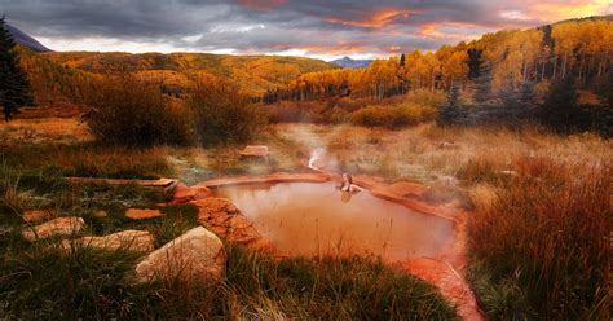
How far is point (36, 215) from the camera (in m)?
3.555
